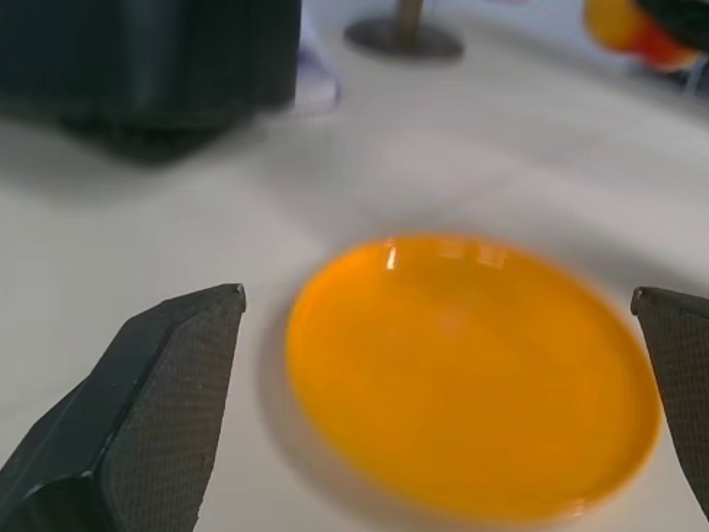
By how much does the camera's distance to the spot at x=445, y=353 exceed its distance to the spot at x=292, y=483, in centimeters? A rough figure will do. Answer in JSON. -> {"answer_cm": 7}
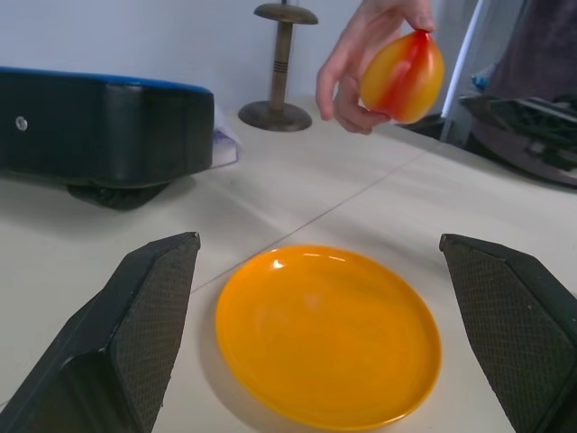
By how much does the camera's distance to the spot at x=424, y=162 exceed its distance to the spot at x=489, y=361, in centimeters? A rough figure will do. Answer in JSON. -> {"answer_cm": 61}
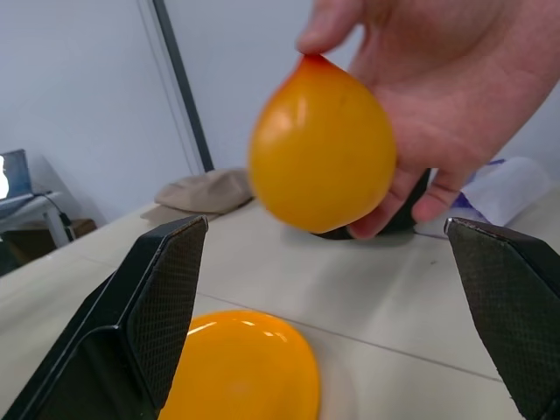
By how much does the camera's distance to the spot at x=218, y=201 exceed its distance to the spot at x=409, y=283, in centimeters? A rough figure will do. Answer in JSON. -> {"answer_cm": 31}
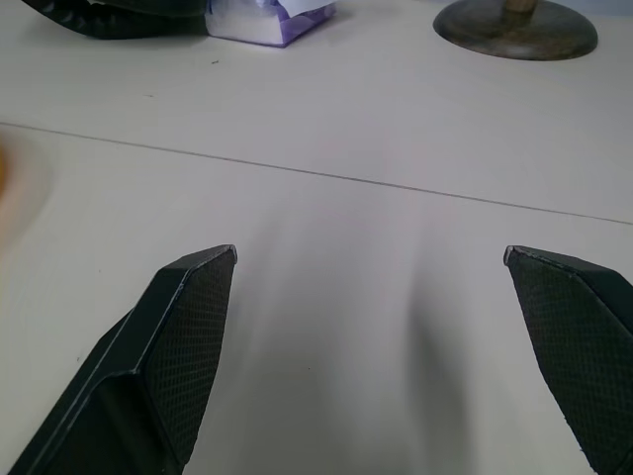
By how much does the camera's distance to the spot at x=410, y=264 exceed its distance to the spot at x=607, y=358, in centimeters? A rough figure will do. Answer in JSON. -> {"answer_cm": 12}
